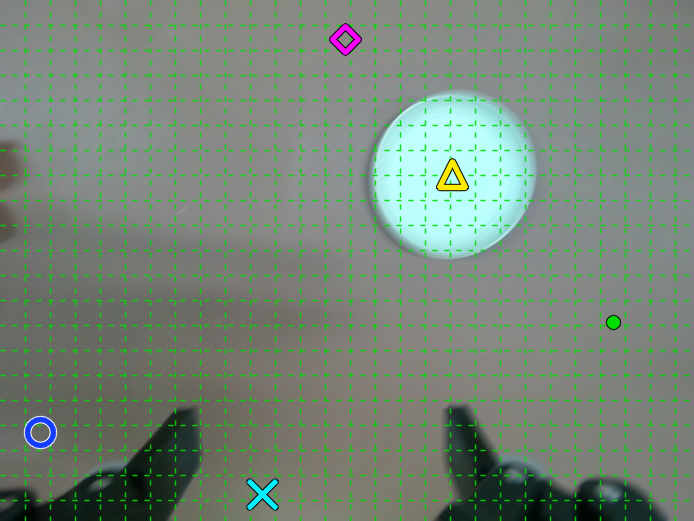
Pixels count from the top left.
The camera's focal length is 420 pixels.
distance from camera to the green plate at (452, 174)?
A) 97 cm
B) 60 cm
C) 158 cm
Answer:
B
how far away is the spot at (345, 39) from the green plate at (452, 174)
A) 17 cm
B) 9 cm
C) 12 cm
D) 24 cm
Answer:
D
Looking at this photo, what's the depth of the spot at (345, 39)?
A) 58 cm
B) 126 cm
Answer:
A
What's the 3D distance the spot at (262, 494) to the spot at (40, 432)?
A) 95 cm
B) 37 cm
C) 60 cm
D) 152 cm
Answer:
B
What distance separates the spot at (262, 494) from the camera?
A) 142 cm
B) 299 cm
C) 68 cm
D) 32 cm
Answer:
C
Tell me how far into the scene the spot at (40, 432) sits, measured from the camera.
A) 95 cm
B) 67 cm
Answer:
B
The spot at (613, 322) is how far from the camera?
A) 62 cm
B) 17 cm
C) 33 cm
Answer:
A
